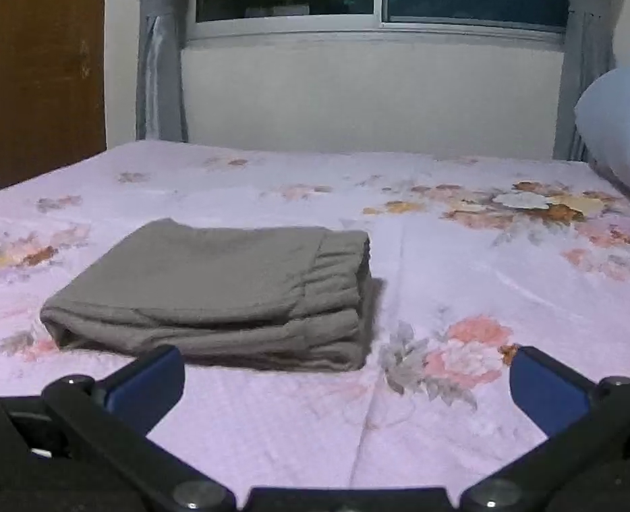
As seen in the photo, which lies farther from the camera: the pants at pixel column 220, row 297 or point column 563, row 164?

Point column 563, row 164.

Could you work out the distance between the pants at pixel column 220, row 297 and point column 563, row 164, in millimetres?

About 1225 millimetres.

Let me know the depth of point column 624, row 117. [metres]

About 0.846 metres.

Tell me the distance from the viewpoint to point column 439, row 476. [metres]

About 0.274 metres.

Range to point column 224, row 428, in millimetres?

About 325 millimetres.

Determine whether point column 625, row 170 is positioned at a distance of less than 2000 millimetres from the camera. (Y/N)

Y.

